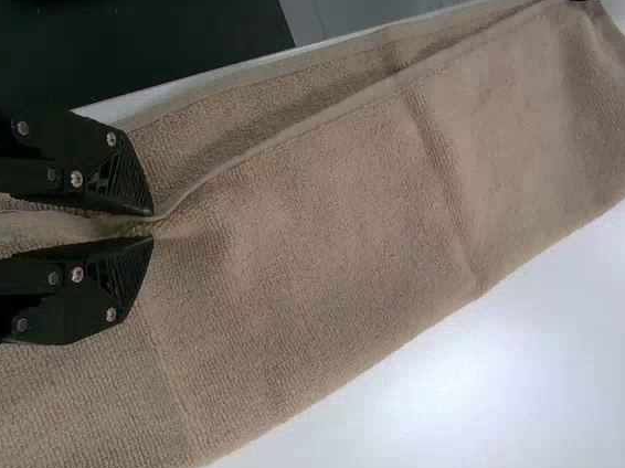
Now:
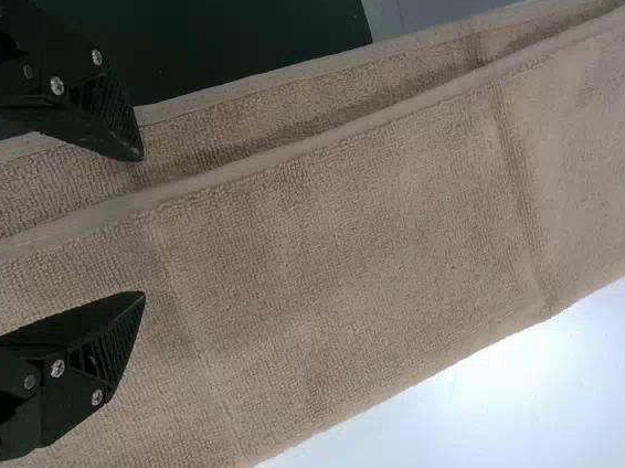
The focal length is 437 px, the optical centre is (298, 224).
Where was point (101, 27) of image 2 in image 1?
[33, 56]
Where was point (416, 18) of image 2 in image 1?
hidden
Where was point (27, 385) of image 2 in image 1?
on the gripper
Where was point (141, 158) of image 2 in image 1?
moved
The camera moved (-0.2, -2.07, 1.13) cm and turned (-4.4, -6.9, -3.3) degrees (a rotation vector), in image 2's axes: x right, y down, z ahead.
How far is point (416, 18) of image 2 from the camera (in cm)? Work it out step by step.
Match in image 1: hidden, so can't triangulate
Depth by eye ≈ 106.5 cm
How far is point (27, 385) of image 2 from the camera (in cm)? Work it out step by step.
Match in image 1: it moves with the camera, so can't triangulate
Depth by eye ≈ 11.1 cm
